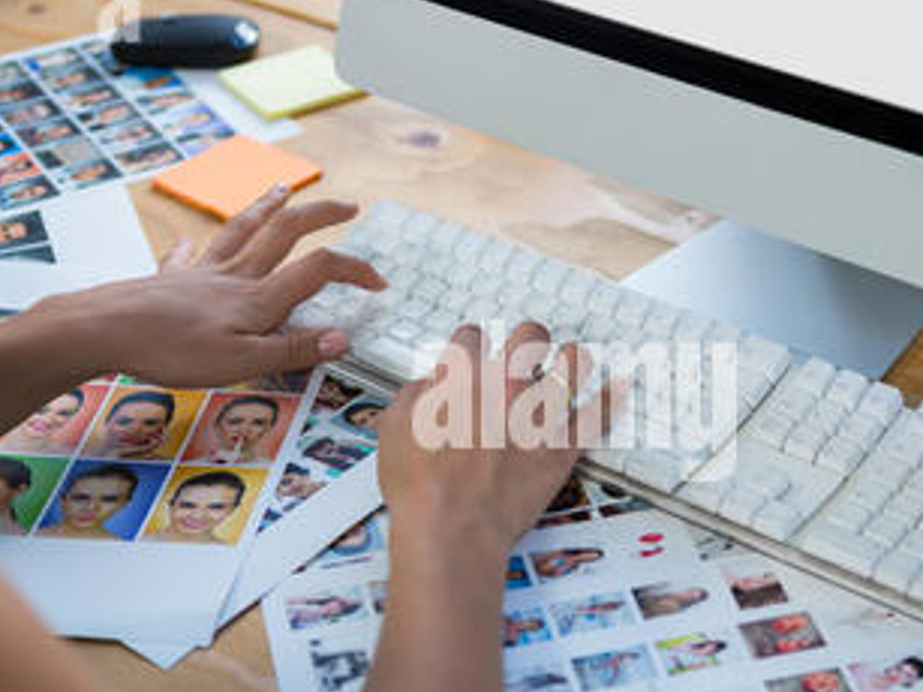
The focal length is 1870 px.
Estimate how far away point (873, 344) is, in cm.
98.6
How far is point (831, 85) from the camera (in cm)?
87.6
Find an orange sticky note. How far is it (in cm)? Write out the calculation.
Location: (236, 176)
Edges: (154, 185), (320, 166)
Size in the image = √((320 − 154)² + (185 − 166)²) = 167 px
Physical size ≈ 10.0 cm
Depth = focal length × physical size / size in the image = 1870 × 10.0 / 167 = 112.0 cm
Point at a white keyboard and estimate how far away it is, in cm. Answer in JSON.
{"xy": [744, 473], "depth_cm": 87.2}
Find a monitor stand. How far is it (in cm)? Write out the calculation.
Location: (792, 296)
Edges: (650, 263), (921, 329)
Size in the image = √((921 − 650)² + (329 − 263)²) = 279 px
Physical size ≈ 15.0 cm
Depth = focal length × physical size / size in the image = 1870 × 15.0 / 279 = 100.5 cm
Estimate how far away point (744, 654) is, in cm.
83.0
